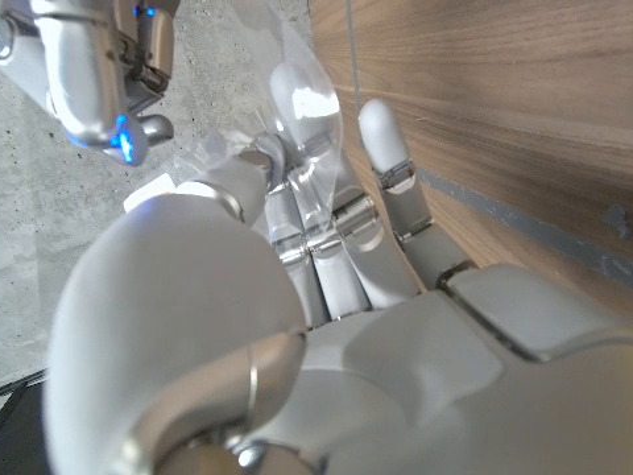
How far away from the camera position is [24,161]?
0.616 m

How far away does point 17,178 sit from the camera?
0.624m

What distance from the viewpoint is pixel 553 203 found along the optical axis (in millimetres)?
234

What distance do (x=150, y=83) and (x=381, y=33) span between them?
0.361m

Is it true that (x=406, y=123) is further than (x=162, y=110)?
No

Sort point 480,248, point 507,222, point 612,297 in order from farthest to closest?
point 480,248
point 507,222
point 612,297

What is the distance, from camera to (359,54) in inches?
18.78

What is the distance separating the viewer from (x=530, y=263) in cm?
26.9

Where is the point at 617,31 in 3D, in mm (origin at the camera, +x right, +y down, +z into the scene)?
(171, -108, 172)

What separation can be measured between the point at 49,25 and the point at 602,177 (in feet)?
0.940

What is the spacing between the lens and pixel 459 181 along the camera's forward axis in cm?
33.1

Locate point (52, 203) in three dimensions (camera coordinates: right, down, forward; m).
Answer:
(-0.602, -0.070, 0.661)

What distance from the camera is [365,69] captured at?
0.469 metres

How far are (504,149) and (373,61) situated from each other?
0.843 feet

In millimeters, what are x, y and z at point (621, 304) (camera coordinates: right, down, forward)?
(211, 43, 205)

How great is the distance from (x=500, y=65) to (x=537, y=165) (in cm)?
8.2

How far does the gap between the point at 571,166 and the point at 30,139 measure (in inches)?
34.57

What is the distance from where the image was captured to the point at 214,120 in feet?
2.249

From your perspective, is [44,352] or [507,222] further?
[44,352]

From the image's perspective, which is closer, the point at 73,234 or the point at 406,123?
the point at 406,123

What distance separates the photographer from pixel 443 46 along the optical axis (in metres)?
0.302

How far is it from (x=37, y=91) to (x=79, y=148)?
69.2 centimetres

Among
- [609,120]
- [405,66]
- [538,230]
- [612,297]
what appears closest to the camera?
[609,120]
